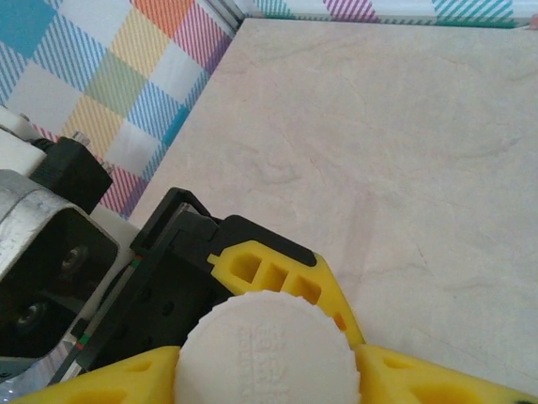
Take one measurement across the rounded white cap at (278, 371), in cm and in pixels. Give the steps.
Real size: about 3.9 cm
Opposite edges: (176, 371), (356, 371)
Size in pixels = 356 - 176 = 180 px
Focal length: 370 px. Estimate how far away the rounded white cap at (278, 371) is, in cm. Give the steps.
Distance = focal length * real size / size in pixels = 370 * 3.9 / 180 = 8.0 cm
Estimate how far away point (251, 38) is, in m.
0.670
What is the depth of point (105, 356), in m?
0.131
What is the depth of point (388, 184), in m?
0.415
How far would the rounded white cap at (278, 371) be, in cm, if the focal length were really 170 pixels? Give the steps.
Distance = focal length * real size / size in pixels = 170 * 3.9 / 180 = 3.7 cm
